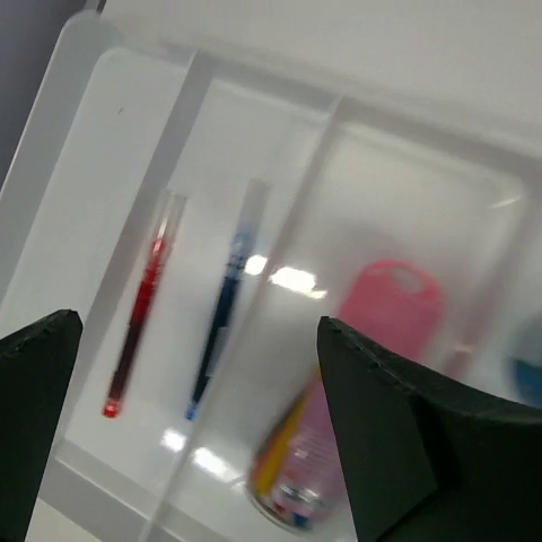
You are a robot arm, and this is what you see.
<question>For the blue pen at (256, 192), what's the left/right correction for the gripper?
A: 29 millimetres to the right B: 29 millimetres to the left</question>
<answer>A</answer>
